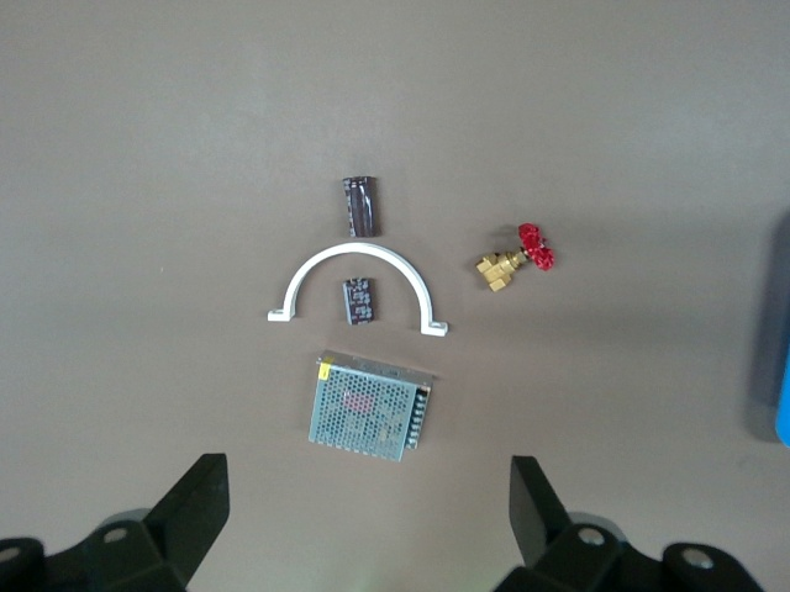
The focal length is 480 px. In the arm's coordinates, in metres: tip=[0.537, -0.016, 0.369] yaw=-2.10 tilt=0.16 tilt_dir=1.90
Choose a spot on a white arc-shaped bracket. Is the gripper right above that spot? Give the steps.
White arc-shaped bracket: pixel (428, 327)
Going straight down, the gripper lands at: (424, 289)
Gap right in the picture ≈ 0.004 m
Gap up in the picture ≈ -0.041 m
Picture right, in the arm's axes = (cos(yaw), sin(yaw)) = (cos(-2.10), sin(-2.10)) = (-0.505, -0.863)
Picture up, in the arm's axes = (-sin(yaw), cos(yaw)) = (0.863, -0.505)
Move = gap right * picture right + gap up * picture up = 0.004 * (-0.505, -0.863) + (-0.041) * (0.863, -0.505) = (-0.037, 0.017) m
Target = tip + move = (0.537, -0.016) + (-0.037, 0.017) = (0.500, 0.001) m
Distance to move = sqrt((-0.037)^2 + 0.017^2) = 0.041 m
Lined up (within 0.02 m)? 0.041 >= 0.02, so no
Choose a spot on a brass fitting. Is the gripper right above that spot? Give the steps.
Brass fitting: pixel (498, 265)
Going straight down, the gripper lands at: (424, 289)
Gap right in the picture ≈ 0.076 m
Gap up in the picture ≈ 0.026 m
Picture right, in the arm's axes = (cos(yaw), sin(yaw)) = (cos(-2.10), sin(-2.10)) = (-0.505, -0.863)
Picture up, in the arm's axes = (-sin(yaw), cos(yaw)) = (0.863, -0.505)
Move = gap right * picture right + gap up * picture up = 0.076 * (-0.505, -0.863) + 0.026 * (0.863, -0.505) = (-0.016, -0.079) m
Target = tip + move = (0.537, -0.016) + (-0.016, -0.079) = (0.521, -0.095) m
Distance to move = sqrt((-0.016)^2 + (-0.079)^2) = 0.081 m
Lined up (within 0.02 m)? 0.081 >= 0.02, so no
